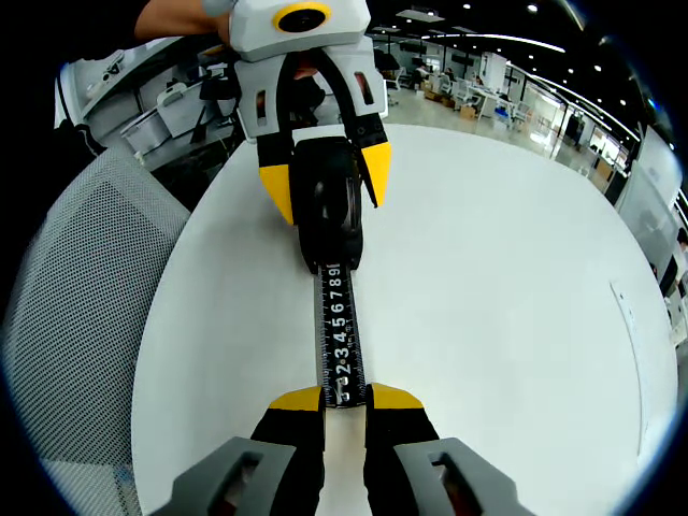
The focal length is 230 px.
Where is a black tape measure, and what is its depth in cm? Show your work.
Location: (340, 344)
Opposite edges: (320, 338), (358, 333)
Span in the image = √((358 − 320)² + (338 − 333)²) = 38 px
Real span ≈ 2.3 cm
Depth = focal length × real span / span in the image = 230 × 2.3 / 38 = 13.9 cm
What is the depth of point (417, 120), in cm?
240.5
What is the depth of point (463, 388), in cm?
11.8
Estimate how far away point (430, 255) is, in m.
0.18
